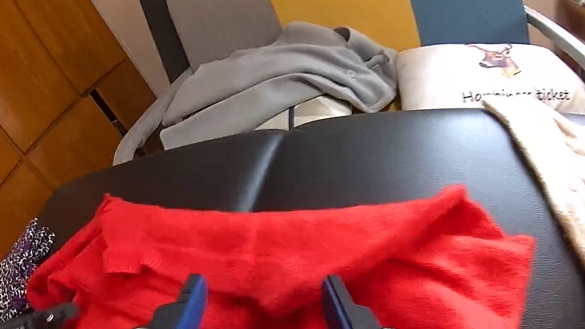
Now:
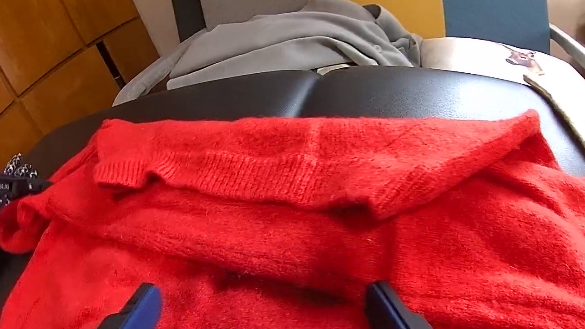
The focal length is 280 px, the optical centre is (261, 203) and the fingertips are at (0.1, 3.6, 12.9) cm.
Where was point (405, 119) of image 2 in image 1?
[324, 211]
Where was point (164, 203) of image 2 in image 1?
[158, 287]
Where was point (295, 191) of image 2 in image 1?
[238, 285]
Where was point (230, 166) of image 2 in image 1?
[197, 261]
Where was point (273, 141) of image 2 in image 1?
[223, 240]
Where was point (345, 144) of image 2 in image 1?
[274, 243]
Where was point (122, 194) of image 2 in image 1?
[127, 274]
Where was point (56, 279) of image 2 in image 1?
out of view
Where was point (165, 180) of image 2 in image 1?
[155, 270]
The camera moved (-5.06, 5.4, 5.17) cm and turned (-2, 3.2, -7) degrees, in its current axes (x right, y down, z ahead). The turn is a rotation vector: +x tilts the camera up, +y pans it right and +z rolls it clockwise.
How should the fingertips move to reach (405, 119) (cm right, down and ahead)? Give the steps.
Match in image 1: (324, 211)
Lens distortion: too large to triangulate
Estimated depth ≈ 14.2 cm
Right of the camera ≈ 8.4 cm
Down from the camera ≈ -4.9 cm
From the fingertips = (right, down, depth) - fingertips = (8.4, -4.9, 14.2) - (0.1, 3.6, 12.9) = (8.3, -8.5, 1.3) cm
Would closing now pinch that exact spot? no
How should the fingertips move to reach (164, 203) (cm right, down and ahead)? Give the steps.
Match in image 1: (158, 287)
Lens distortion: too large to triangulate
Estimated depth ≈ 17.5 cm
Right of the camera ≈ -6.3 cm
Down from the camera ≈ 0.0 cm
From the fingertips = (right, down, depth) - fingertips = (-6.3, 0.0, 17.5) - (0.1, 3.6, 12.9) = (-6.4, -3.6, 4.6) cm
Would closing now pinch that exact spot? no
